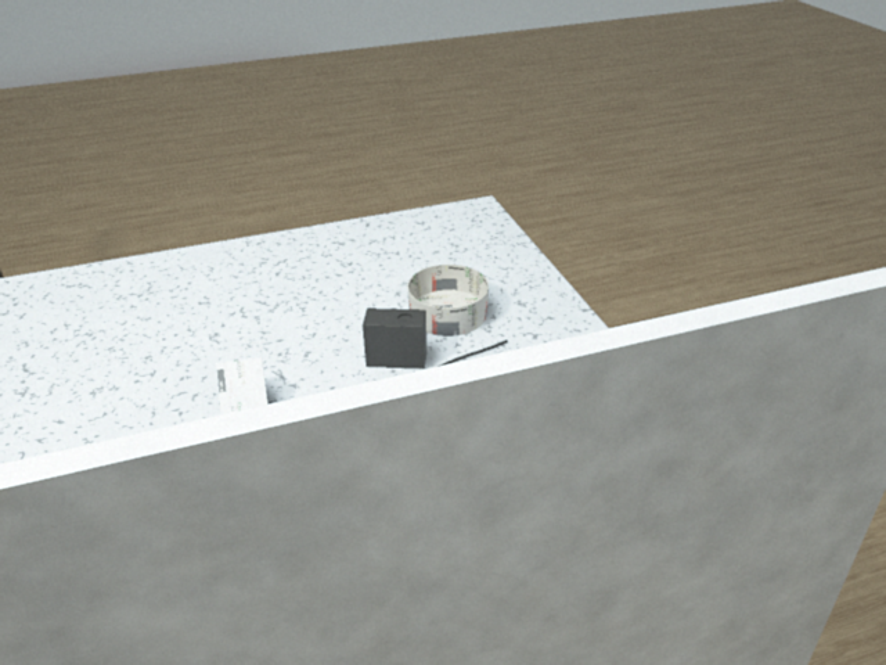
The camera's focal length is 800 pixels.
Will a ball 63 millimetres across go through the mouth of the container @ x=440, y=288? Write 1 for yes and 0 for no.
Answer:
1
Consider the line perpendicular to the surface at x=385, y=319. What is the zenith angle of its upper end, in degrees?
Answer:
2
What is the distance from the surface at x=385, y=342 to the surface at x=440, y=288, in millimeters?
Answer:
211
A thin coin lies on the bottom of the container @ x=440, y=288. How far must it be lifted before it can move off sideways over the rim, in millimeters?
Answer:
48
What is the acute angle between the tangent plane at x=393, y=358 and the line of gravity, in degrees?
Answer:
0
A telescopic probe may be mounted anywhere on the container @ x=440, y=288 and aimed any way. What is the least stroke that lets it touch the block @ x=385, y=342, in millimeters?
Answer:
39
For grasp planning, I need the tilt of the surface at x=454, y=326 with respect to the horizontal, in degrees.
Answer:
86
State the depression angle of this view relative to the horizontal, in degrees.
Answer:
36
